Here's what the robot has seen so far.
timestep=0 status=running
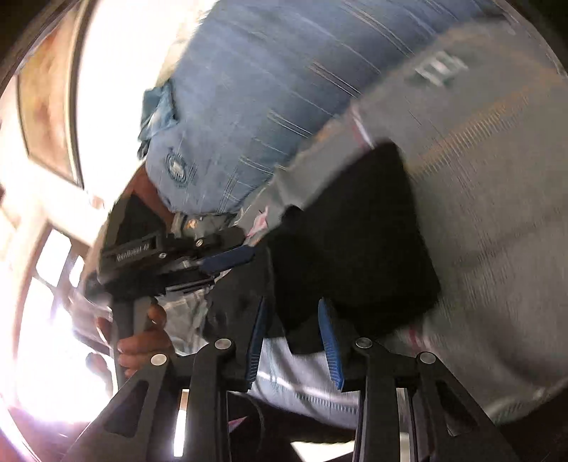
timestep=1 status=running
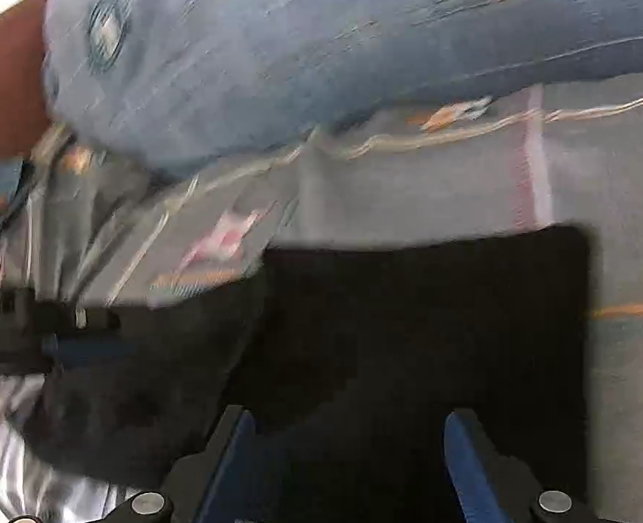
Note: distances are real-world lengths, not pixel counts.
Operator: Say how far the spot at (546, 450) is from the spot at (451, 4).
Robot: about 0.398 m
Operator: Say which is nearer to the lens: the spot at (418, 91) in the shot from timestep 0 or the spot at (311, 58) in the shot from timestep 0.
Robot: the spot at (418, 91) in the shot from timestep 0
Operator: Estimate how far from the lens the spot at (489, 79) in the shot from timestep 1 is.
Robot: about 0.400 m
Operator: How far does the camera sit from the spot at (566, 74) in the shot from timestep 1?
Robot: about 0.360 m
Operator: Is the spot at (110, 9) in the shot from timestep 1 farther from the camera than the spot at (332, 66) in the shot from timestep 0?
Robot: yes
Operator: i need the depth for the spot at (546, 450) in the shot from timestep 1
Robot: about 0.137 m
